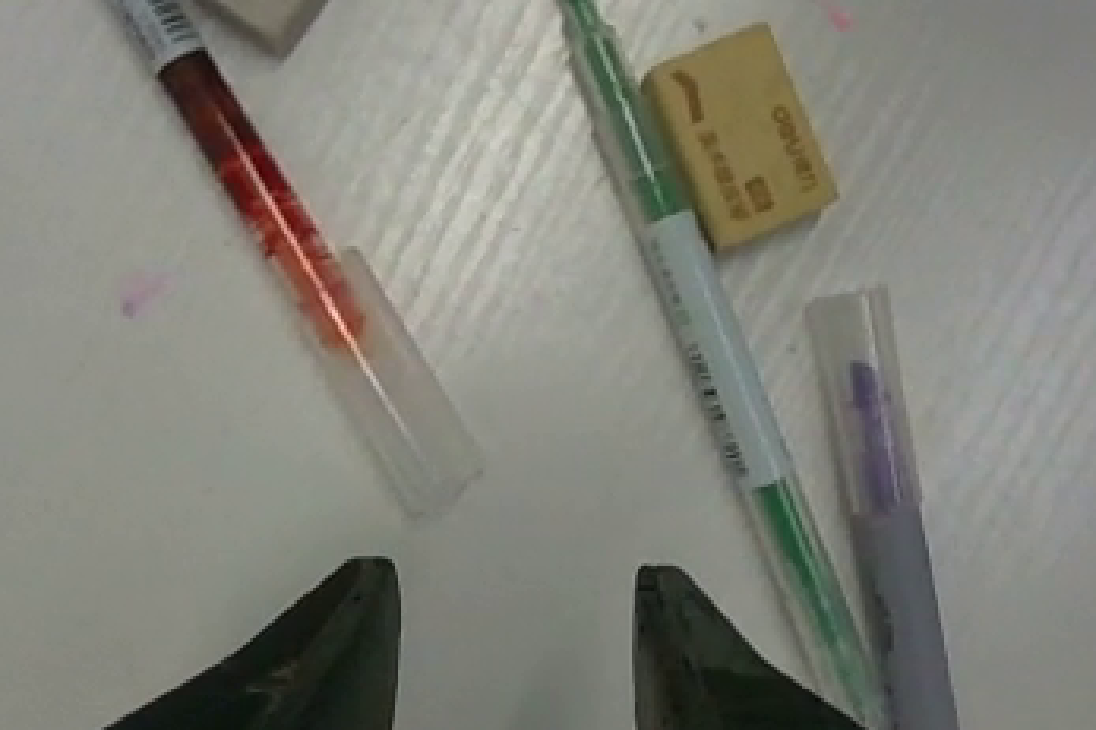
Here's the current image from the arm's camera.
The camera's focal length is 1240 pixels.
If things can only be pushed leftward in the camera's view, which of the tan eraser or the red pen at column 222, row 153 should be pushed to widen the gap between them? The red pen.
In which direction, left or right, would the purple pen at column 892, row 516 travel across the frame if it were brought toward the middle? Left.
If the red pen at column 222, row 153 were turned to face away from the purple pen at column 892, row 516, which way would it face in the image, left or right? Left.
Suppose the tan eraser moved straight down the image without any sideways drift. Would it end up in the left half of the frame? No.
